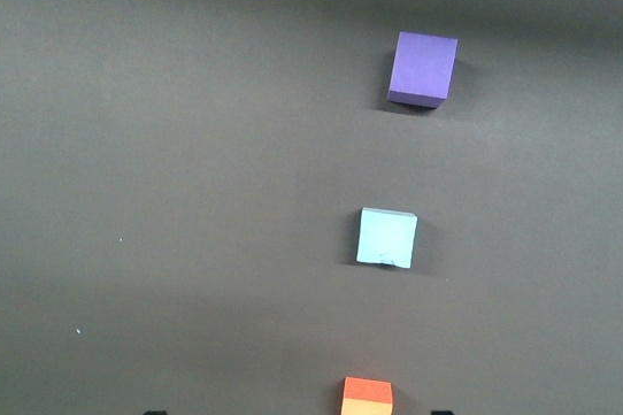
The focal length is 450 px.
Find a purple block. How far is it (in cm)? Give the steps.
Pixel: (425, 58)
Edges: (393, 64), (451, 74)
Size in the image = √((451 − 393)² + (74 − 64)²) = 59 px
Real size ≈ 6.1 cm
Depth = focal length × real size ÷ size in the image = 450 × 6.1 ÷ 59 = 46.5 cm
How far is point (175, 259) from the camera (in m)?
0.586
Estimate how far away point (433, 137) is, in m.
0.528
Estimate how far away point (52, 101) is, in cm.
56.6
